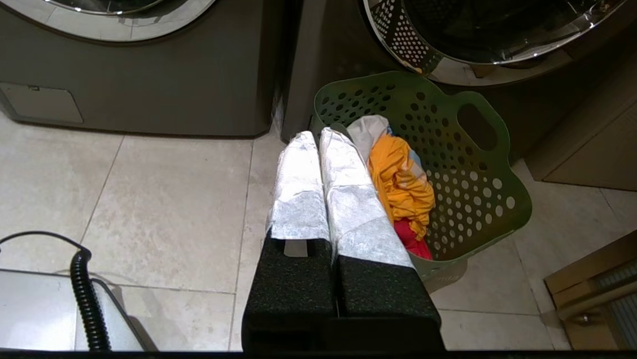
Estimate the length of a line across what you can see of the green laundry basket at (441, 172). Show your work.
True span ≈ 38.6 cm
Edges: (369, 75), (494, 242)
Span in pixels = sqrt((494 - 369)^2 + (242 - 75)^2) = 209 px
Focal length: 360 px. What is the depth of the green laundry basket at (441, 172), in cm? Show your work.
Depth = focal length * true span / span in pixels = 360 * 38.6 / 209 = 66.5 cm
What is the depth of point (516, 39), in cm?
69.6
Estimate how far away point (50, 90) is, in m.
0.79
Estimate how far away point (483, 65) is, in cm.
70.8
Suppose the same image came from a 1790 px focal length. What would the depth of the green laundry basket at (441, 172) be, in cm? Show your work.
Depth = focal length * true span / span in pixels = 1790 * 38.6 / 209 = 330.6 cm
